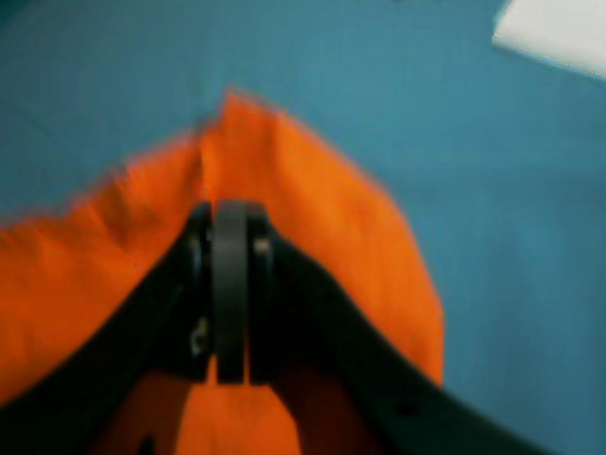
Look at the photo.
- pixel (213, 402) distance from lens: 0.20 meters
- nearest pick (pixel (13, 258), pixel (521, 104)): Pixel (13, 258)
- pixel (213, 402) ↔ pixel (545, 396) distance: 0.15 meters
